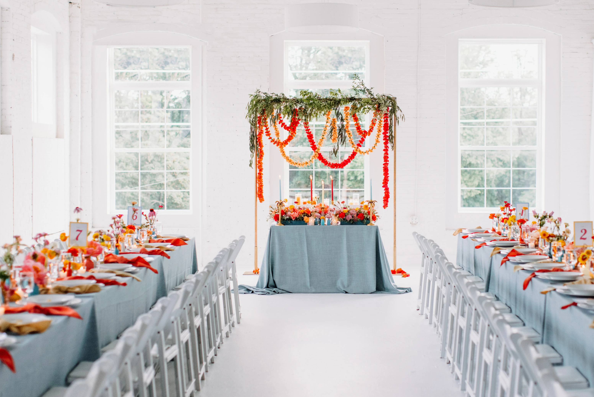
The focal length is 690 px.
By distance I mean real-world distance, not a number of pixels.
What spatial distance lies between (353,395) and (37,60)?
7.44 meters

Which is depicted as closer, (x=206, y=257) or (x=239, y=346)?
(x=239, y=346)

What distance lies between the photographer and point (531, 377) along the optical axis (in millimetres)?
3153

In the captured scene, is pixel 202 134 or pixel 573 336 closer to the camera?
pixel 573 336

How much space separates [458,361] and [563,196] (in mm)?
6116

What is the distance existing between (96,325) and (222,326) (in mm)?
2099

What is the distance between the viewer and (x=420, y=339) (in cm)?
622

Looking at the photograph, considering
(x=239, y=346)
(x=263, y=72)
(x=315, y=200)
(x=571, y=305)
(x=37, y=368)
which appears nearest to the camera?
(x=37, y=368)

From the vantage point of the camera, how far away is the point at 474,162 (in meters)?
10.7

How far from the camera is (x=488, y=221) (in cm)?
1057

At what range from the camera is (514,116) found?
10.6 m

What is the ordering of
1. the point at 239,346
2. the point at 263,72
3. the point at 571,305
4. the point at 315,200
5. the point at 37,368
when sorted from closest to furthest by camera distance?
the point at 37,368 < the point at 571,305 < the point at 239,346 < the point at 315,200 < the point at 263,72

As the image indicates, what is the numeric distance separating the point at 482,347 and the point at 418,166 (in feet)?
20.6

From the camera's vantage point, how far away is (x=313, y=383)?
506cm

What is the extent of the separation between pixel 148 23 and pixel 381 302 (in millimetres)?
5783

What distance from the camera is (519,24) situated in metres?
10.4

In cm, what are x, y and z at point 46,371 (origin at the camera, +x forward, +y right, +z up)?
(343, -122, -84)

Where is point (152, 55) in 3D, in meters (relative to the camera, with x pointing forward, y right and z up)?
(10.83, -2.26, 2.24)

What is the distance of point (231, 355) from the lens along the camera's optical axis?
5.78 meters

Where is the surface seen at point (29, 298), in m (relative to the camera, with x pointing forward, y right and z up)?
(4.10, -1.56, -0.58)

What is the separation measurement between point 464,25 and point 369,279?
4.51 meters

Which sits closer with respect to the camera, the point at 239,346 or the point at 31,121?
the point at 239,346

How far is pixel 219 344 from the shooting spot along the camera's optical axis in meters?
5.98
